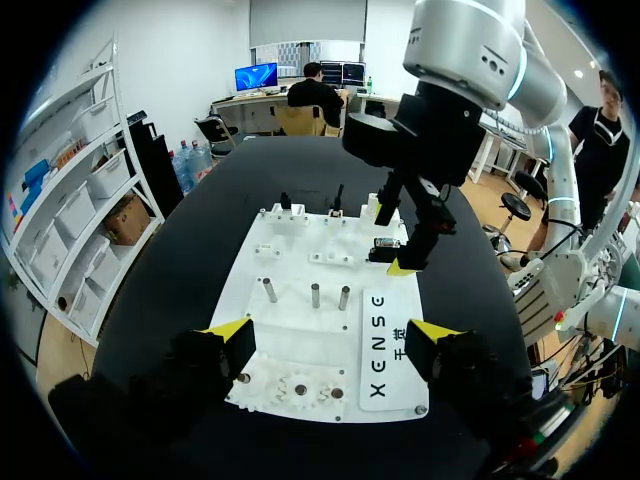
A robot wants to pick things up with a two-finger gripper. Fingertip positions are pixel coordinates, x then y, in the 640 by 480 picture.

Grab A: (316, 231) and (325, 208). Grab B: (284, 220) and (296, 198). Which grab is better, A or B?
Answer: B

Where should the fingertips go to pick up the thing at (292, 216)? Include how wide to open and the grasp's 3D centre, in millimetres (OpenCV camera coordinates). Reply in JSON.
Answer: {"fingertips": [[260, 211], [315, 212]], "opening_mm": 89, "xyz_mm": [-67, -53, 329]}

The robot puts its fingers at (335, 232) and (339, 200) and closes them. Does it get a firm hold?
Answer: Yes

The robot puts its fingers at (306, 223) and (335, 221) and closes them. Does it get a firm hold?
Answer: No

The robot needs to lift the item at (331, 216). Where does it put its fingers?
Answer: [[321, 215], [346, 214]]

